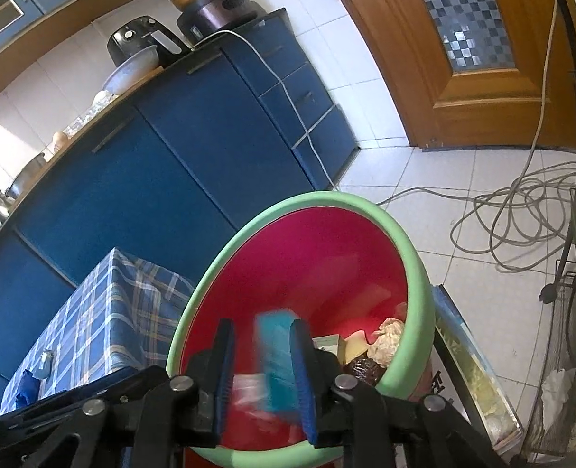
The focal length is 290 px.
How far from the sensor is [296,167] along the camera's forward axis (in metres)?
1.132

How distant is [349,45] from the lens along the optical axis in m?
0.994

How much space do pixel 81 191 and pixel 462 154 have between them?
4.320ft

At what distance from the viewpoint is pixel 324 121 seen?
47.64 inches

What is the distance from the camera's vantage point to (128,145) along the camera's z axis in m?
0.688

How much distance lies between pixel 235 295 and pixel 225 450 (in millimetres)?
199

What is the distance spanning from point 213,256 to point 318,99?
0.809m

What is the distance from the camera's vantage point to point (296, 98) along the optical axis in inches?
43.18

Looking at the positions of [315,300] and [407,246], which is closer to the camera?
[407,246]

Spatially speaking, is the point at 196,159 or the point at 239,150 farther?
the point at 239,150

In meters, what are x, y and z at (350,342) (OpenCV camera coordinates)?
(0.094, 0.157, 0.399)

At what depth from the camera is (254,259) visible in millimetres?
332

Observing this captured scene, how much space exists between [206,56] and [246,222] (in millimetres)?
595

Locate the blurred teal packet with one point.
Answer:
(276,366)

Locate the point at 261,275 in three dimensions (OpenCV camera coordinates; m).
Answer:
(-0.031, 0.049, 0.342)

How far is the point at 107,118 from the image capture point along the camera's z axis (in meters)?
0.634

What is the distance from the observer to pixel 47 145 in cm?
86.2

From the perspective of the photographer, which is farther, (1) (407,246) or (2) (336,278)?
(2) (336,278)
